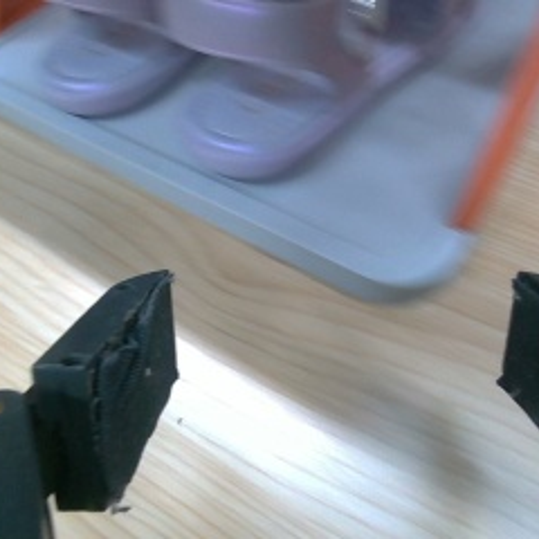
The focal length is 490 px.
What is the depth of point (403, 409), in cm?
13.4
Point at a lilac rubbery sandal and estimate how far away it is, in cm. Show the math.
Pixel: (111, 61)
Endpoints: (43, 58), (192, 58)
Size in the image = 192 - 43 = 149 px
True size ≈ 5.9 cm
Distance = focal length * true size / size in the image = 490 * 5.9 / 149 = 19.4 cm
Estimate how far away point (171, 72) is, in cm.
20.0
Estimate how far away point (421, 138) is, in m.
0.179
